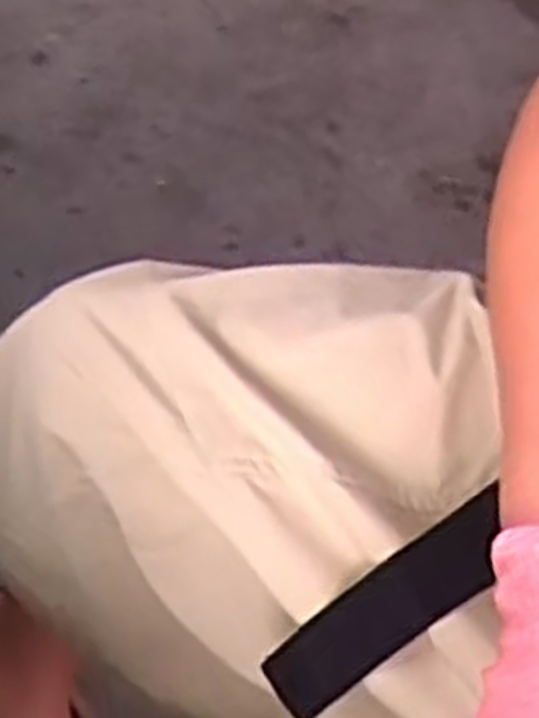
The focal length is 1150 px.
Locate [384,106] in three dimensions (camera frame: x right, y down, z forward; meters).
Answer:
(0.131, -0.285, 1.284)

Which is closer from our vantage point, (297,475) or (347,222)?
(297,475)

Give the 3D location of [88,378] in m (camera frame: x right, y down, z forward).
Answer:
(-0.092, 0.010, 0.585)

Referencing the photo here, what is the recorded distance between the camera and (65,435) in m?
0.595

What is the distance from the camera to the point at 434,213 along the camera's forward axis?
1204mm

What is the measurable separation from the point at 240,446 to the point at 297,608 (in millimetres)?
76

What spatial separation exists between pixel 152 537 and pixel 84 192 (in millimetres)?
653

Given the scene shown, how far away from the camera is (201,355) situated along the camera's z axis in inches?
22.03

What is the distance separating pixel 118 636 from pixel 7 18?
3.016ft

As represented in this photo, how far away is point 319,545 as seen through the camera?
1.704 feet

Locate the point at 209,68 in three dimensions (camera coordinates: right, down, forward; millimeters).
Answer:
(-67, -328, 1273)

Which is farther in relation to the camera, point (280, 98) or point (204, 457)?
point (280, 98)

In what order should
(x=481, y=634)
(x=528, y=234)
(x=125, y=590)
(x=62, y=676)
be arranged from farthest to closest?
(x=62, y=676)
(x=125, y=590)
(x=481, y=634)
(x=528, y=234)

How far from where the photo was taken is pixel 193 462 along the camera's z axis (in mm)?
555

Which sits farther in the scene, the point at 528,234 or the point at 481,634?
the point at 481,634

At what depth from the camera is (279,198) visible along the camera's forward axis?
122.4cm

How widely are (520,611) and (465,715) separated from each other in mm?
190

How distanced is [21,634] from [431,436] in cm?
44.1

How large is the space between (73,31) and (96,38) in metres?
0.031

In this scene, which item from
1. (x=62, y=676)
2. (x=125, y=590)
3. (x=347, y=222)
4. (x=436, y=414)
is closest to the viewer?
(x=436, y=414)

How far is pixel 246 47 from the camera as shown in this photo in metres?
1.288

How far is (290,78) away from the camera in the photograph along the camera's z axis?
4.265 feet

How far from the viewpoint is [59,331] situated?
59.5cm
